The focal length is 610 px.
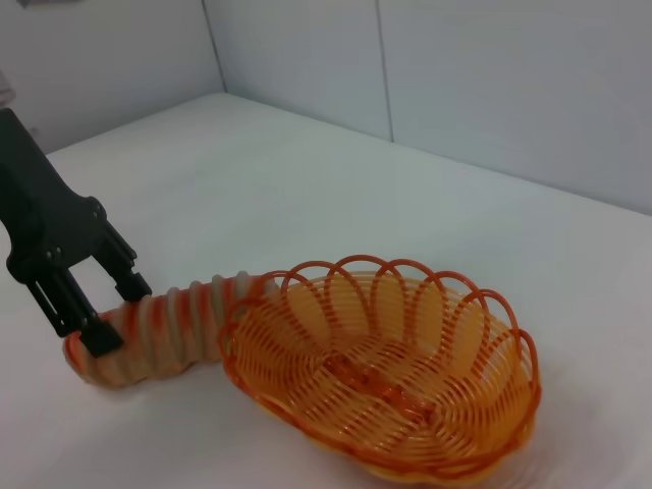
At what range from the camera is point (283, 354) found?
38.7cm

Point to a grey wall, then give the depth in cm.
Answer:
(489, 71), 53.6 cm

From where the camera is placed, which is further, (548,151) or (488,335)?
(548,151)

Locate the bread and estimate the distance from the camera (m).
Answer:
[173, 324], 0.407 m

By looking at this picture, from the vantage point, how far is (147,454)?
1.181ft

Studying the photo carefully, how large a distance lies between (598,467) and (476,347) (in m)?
0.082

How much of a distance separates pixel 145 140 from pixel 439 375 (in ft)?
2.046

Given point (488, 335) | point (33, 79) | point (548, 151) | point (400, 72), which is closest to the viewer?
point (488, 335)

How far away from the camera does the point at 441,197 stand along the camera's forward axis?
56.3 cm

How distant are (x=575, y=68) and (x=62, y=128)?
0.688 m

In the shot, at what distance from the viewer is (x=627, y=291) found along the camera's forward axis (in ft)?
1.338

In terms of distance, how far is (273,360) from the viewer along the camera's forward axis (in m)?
0.380

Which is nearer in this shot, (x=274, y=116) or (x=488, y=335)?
(x=488, y=335)

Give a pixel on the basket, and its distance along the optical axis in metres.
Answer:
(392, 372), 0.362 metres

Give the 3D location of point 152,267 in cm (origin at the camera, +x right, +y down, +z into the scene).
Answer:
(-15.8, 1.9, 54.3)

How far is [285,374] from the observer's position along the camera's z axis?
0.374 meters

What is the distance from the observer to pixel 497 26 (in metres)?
0.507

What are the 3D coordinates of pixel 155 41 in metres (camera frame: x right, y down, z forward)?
(-0.256, -0.295, 0.898)

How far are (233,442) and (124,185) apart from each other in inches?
17.33

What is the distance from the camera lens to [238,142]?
77.8 centimetres
